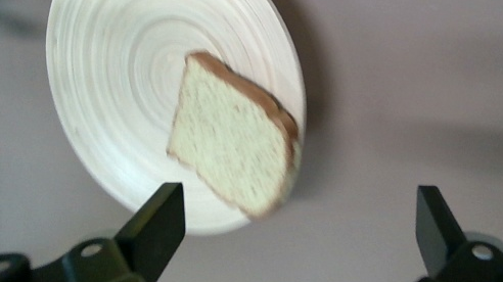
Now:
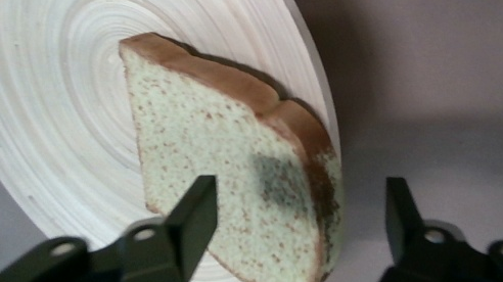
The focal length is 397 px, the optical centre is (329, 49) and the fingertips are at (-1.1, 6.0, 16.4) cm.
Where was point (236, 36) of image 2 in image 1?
[260, 70]
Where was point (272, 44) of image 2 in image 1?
[281, 80]
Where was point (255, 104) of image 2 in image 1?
[267, 109]
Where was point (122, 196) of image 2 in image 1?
[143, 142]
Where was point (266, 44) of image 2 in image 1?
[277, 79]
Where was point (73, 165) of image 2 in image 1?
[113, 115]
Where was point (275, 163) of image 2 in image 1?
[270, 141]
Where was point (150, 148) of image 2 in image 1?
[186, 117]
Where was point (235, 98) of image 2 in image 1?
[256, 103]
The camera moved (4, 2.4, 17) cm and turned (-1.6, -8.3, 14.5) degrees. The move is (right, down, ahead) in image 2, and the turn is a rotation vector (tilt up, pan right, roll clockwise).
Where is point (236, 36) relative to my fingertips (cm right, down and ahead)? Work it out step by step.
Match in image 1: (260, 70)
Lens distortion: small
Without the rotation = (260, 70) rotated by (1.6, 8.3, -14.5) degrees = (324, 68)
Disparity in x = 324 - 236 = 88 px
Pixels from centre = 324 - 329 = -5 px
Depth = (focal length * move right - pixels from centre * move ahead) / disparity = (397 * 4 - (-5) * 17) / 88 = (1588 - (-85)) / 88 = 1673 / 88 = 19.0 cm
Right of the camera = (x - centre x) * depth / focal length = (236 - 329) * 19.0 / 397 = -4.5 cm
Down from the camera = (y - centre y) * depth / focal length = (36 - 49) * 19.0 / 397 = -0.6 cm
Offset = (right, down, depth) - fingertips = (-4.5, -0.6, 19.0) - (-1.1, 6.0, 16.4) = (-3.4, -6.6, 2.6) cm
Between the fingers? no
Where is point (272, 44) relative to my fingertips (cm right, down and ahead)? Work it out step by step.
Match in image 1: (281, 80)
Lens distortion: small
Without the rotation = (281, 80) rotated by (1.6, 8.3, -14.5) degrees = (346, 73)
Disparity in x = 346 - 272 = 74 px
Pixels from centre = 346 - 329 = 17 px
Depth = (focal length * move right - pixels from centre * move ahead) / disparity = (397 * 4 - 17 * 17) / 74 = (1588 - 289) / 74 = 1299 / 74 = 17.6 cm
Right of the camera = (x - centre x) * depth / focal length = (272 - 329) * 17.6 / 397 = -2.5 cm
Down from the camera = (y - centre y) * depth / focal length = (44 - 49) * 17.6 / 397 = -0.2 cm
Offset = (right, down, depth) - fingertips = (-2.5, -0.2, 17.6) - (-1.1, 6.0, 16.4) = (-1.4, -6.2, 1.2) cm
Between the fingers? no
